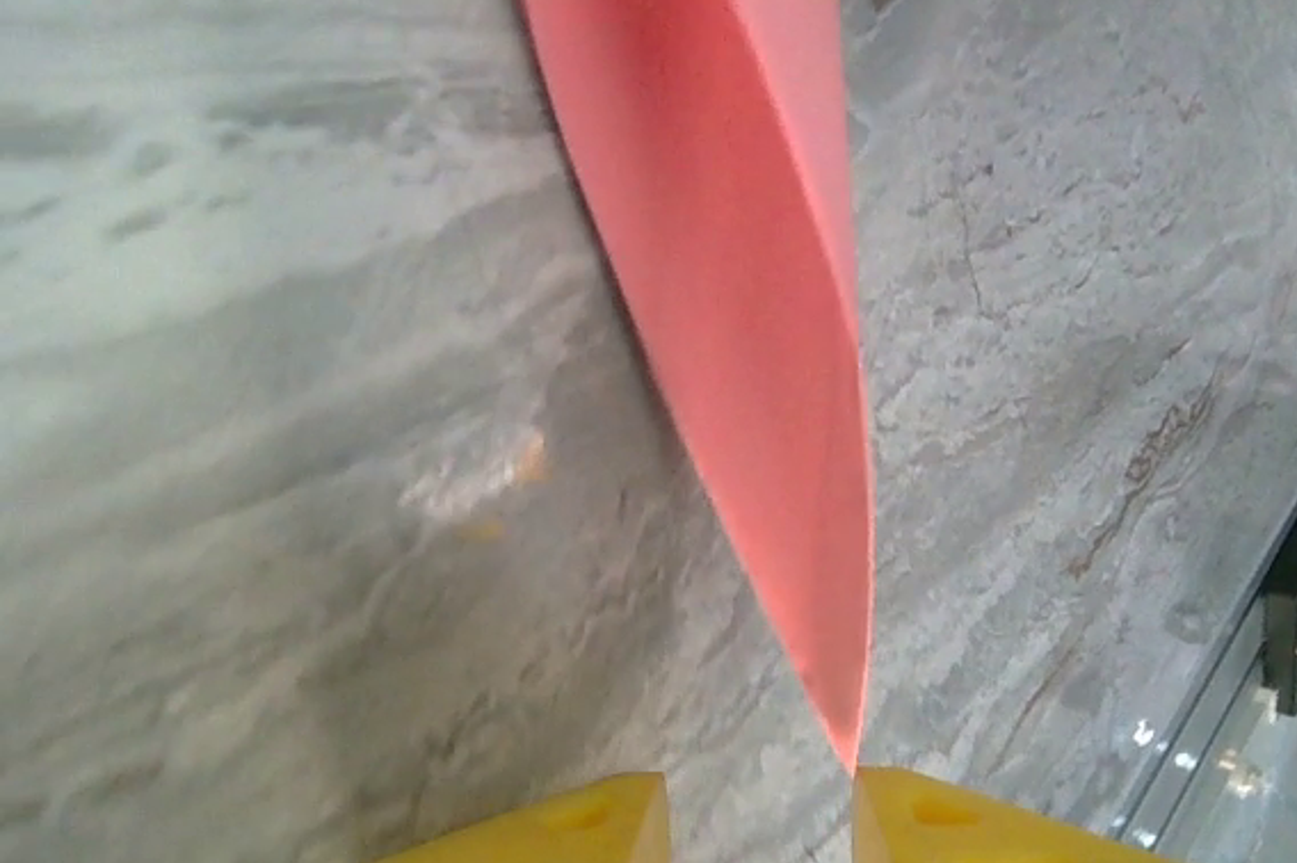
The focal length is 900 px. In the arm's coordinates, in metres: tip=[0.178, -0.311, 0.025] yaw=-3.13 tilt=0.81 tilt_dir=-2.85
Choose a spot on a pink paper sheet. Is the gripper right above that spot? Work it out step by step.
Pink paper sheet: at (688, 46)
Spot straight below the gripper: (668, 766)
Offset right in the picture: about -0.002 m
Offset up in the picture: about 0.075 m
Picture right, in the arm's axes = (cos(yaw), sin(yaw)) = (cos(-3.13), sin(-3.13)) = (-1.000, -0.012)
Picture up, in the arm's axes = (-sin(yaw), cos(yaw)) = (0.012, -1.000)
Move = offset right * picture right + offset up * picture up = -0.002 * (-1.000, -0.012) + 0.075 * (0.012, -1.000) = (0.003, -0.075) m
Target = tip + move = (0.178, -0.311) + (0.003, -0.075) = (0.181, -0.386) m
Length of the move = sqrt(0.003^2 + (-0.075)^2) = 0.075 m
Lined up (within 0.02 m)? 0.075 >= 0.02, so no
